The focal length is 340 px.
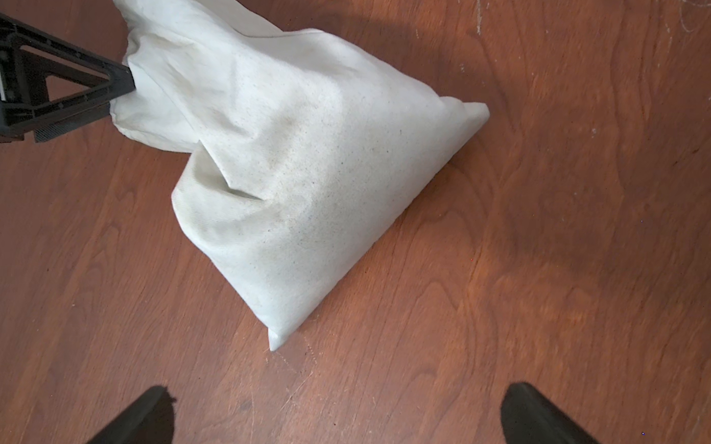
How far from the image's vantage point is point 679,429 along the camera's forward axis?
0.19m

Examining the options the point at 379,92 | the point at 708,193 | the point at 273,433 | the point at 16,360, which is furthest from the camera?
the point at 16,360

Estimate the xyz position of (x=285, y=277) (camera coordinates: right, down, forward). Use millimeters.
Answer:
(-41, 30, 198)

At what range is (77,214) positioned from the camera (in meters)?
0.33

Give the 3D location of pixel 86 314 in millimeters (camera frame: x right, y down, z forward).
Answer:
(-244, 78, 304)

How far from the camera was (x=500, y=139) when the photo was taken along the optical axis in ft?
0.76

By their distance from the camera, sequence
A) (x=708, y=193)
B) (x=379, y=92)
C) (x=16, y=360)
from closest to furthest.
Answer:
1. (x=379, y=92)
2. (x=708, y=193)
3. (x=16, y=360)

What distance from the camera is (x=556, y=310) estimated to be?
0.21 m

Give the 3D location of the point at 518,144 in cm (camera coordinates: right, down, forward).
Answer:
(10.5, -4.7, 22.7)

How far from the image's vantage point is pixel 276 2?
299 mm

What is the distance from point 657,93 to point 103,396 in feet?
1.47

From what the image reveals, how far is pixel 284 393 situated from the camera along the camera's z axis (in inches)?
9.61

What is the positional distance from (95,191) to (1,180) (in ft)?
0.50

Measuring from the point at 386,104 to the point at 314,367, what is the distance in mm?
170

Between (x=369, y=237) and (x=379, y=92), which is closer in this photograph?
(x=379, y=92)

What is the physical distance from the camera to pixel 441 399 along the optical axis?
217 millimetres

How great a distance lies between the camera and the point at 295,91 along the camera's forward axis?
0.567ft

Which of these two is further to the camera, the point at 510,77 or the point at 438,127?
the point at 510,77

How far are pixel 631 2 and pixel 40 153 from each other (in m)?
0.54

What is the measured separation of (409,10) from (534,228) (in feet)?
0.58

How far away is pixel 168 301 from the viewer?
0.924 feet

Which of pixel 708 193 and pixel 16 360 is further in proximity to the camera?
pixel 16 360

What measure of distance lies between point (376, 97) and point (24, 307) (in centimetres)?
39.5
